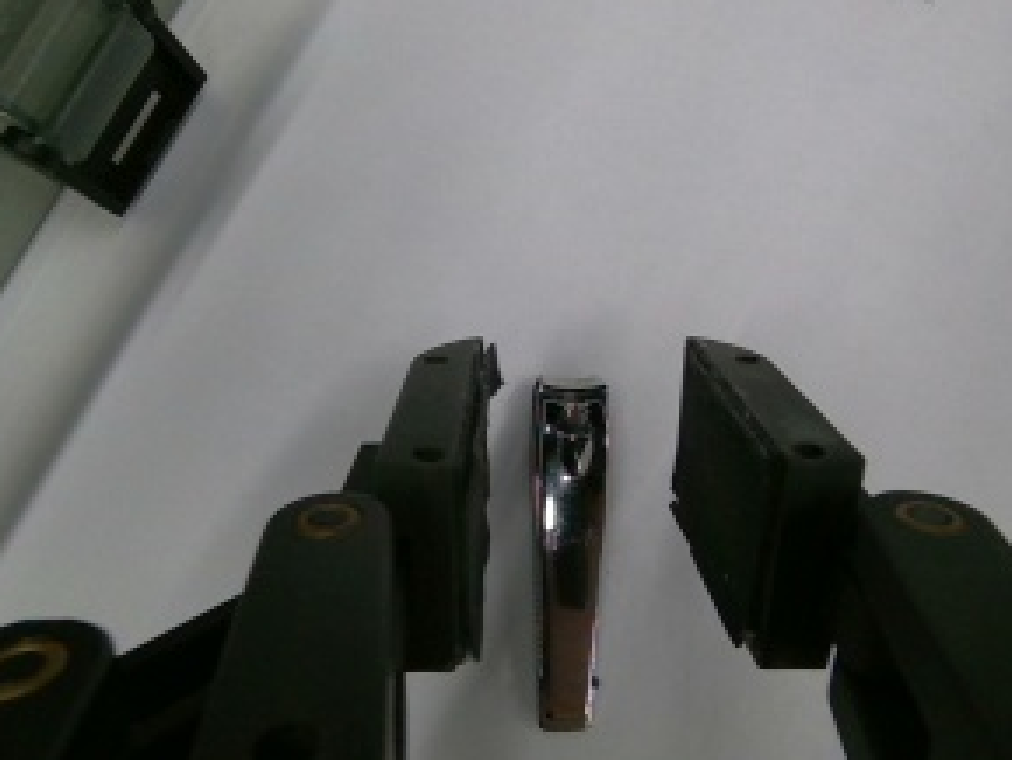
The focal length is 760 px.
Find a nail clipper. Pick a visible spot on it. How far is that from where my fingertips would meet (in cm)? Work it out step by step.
Where the fingertips would meet: at (603, 420), depth: about 11.2 cm
Nail clipper: at (565, 551), depth: about 11.9 cm
Ahead = object depth - fingertip depth = 11.9 - 11.2 = 0.7 cm
Right of the fingertips: about -0.5 cm
Down from the fingertips: about 2.1 cm
Total distance = sqrt(ahead^2 + right^2 + down^2) = sqrt(0.7^2 + (-0.5)^2 + 2.1^2) = 2.3 cm
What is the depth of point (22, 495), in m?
0.118
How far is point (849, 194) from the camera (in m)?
0.137
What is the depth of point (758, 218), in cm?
13.5
